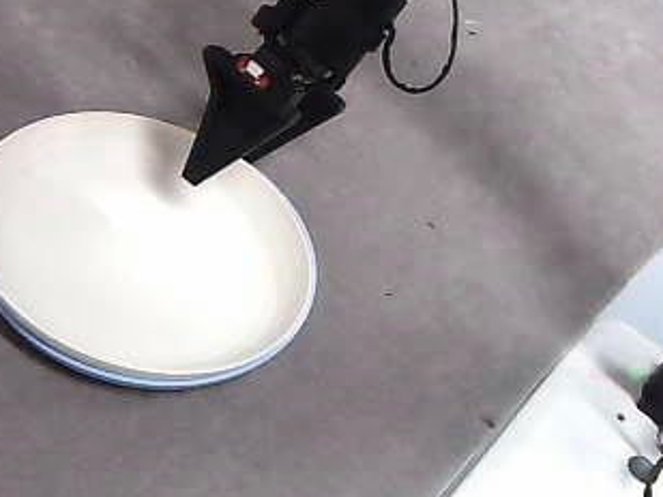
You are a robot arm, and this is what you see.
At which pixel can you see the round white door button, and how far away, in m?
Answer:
The camera can't see the round white door button from here.
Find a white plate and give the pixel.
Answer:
<129, 253>
